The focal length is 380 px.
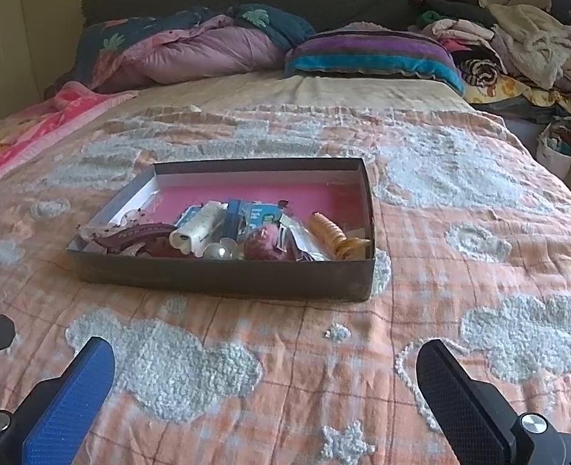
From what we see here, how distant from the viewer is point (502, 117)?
142.1cm

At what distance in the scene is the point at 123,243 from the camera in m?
0.34

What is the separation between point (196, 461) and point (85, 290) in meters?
0.22

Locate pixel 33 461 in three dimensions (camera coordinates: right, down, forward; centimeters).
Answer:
(-5.3, 4.9, 5.5)

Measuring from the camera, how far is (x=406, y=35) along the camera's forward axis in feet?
3.95

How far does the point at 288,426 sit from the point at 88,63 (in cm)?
158.7

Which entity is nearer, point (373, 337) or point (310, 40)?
point (373, 337)

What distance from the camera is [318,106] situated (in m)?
0.82

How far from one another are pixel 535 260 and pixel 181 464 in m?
0.38

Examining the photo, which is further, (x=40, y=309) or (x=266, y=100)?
(x=266, y=100)

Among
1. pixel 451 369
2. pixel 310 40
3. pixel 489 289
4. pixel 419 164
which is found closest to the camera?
pixel 451 369

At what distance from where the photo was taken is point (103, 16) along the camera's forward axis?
1968 mm

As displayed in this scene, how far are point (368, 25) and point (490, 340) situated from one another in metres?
1.60

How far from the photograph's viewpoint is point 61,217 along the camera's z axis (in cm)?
47.5

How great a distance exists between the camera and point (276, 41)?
1.33 metres

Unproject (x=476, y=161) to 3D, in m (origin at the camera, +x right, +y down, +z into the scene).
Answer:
(0.316, -0.117, 0.556)

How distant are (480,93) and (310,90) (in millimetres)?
876

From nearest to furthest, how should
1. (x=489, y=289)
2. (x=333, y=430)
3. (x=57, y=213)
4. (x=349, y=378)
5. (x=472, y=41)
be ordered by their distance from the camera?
(x=333, y=430), (x=349, y=378), (x=489, y=289), (x=57, y=213), (x=472, y=41)

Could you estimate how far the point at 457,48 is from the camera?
1.39 meters

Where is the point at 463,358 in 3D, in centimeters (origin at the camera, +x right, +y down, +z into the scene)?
(13.9, 9.6, 25.6)

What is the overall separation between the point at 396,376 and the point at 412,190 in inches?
11.43

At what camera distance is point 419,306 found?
0.30 metres

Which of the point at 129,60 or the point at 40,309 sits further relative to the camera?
the point at 129,60
